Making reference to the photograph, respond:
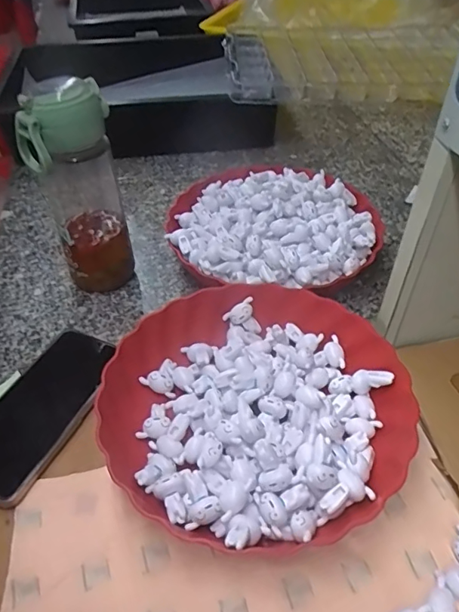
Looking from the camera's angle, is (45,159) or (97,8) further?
(97,8)

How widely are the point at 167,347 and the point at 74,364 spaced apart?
3.38 inches

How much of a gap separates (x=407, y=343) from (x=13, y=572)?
36.3 cm

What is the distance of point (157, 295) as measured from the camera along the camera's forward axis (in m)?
0.542

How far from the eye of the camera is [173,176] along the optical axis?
0.726 meters

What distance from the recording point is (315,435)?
14.30 inches

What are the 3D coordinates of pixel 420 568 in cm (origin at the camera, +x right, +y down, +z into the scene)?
(13.0, 18.0, 33.6)

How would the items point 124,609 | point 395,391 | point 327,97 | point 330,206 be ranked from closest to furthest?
point 124,609
point 395,391
point 330,206
point 327,97

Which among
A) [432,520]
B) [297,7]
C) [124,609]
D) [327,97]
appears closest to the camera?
[124,609]

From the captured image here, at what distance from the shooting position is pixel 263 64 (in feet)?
2.456

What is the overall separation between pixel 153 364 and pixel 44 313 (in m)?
0.156

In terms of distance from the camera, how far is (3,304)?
52.7cm

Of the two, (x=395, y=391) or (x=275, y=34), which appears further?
(x=275, y=34)

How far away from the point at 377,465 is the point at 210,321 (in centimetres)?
19.4

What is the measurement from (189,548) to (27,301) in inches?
12.61

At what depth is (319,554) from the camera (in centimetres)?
34.5

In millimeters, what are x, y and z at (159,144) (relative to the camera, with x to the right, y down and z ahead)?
(-107, -247, 754)

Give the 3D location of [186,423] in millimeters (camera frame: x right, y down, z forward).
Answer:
(-34, 95, 396)

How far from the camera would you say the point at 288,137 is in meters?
0.805

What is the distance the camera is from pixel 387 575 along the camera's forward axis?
1.093 feet

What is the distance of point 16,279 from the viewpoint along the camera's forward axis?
0.556m

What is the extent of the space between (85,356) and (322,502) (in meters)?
0.244

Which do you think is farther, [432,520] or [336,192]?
[336,192]
